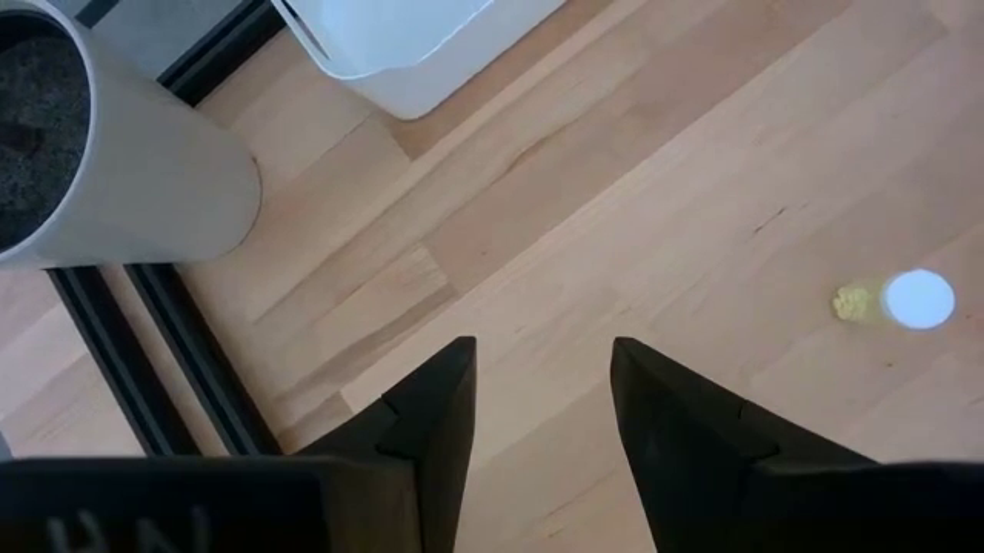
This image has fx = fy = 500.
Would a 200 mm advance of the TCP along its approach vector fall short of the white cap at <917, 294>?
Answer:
Nope.
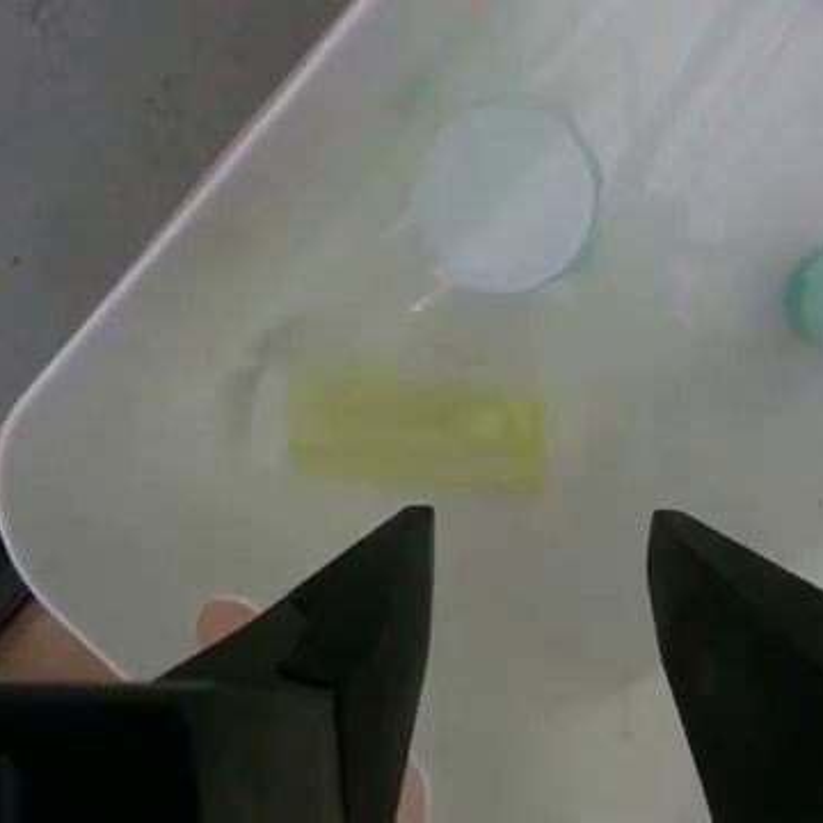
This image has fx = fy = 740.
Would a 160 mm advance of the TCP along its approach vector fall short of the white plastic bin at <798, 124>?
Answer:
Nope.
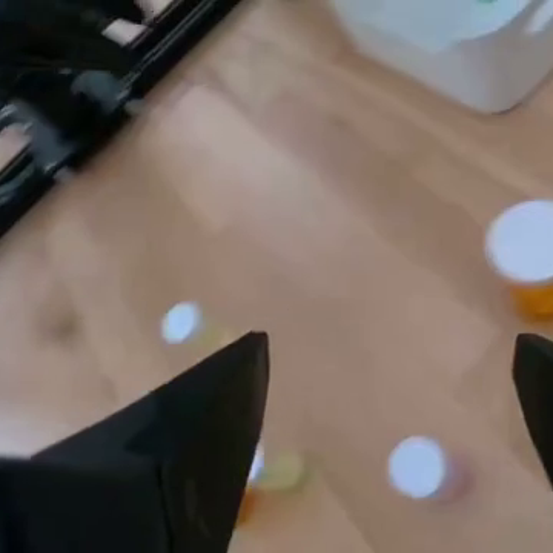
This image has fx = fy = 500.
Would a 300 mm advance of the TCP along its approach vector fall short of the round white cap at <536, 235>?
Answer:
Nope.
